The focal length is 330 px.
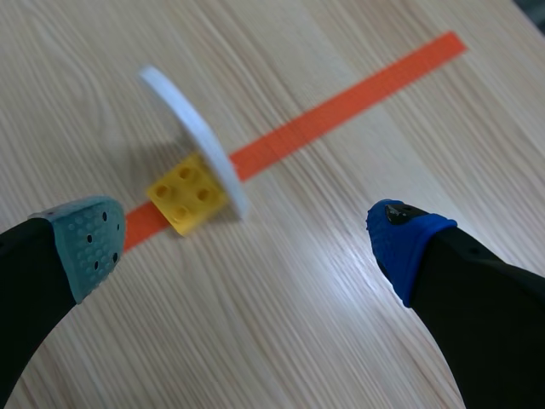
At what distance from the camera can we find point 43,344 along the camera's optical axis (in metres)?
0.181

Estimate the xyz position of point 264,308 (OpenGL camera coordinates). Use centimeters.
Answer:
(-0.8, -6.3, -19.7)

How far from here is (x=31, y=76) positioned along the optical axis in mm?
214

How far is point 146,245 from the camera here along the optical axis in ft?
0.650

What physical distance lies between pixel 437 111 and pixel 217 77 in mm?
157

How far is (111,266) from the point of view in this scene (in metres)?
0.111

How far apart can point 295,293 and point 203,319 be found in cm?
5.5

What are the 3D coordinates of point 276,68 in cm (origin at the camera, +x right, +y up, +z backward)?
(-0.1, 9.4, -23.2)

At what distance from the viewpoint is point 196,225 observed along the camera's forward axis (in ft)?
0.660

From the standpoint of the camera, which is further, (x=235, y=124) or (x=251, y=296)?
(x=235, y=124)

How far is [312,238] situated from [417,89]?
135 millimetres

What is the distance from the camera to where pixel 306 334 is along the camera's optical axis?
19.6 centimetres

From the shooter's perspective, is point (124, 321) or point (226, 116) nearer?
point (124, 321)

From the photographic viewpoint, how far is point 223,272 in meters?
0.199

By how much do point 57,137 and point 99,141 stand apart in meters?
0.026

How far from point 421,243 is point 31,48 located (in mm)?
265

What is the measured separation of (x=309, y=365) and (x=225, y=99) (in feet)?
0.576

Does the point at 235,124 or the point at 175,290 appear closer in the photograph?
the point at 175,290

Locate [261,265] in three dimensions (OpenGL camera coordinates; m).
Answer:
(-0.010, -0.038, -0.202)

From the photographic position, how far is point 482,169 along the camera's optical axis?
0.756ft

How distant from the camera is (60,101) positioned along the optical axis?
212 millimetres
